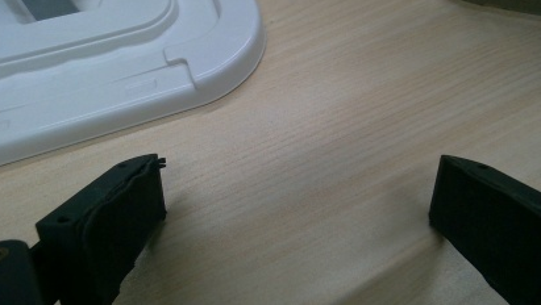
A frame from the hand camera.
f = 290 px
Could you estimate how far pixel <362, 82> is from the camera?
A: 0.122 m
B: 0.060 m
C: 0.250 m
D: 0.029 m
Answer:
A
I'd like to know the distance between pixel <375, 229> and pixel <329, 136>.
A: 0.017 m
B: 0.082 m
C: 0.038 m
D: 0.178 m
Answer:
C
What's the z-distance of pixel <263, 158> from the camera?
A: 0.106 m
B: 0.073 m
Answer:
A
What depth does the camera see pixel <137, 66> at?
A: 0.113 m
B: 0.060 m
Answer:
A
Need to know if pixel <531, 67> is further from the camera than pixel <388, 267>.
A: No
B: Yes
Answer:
B
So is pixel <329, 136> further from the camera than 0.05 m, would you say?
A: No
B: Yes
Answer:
B
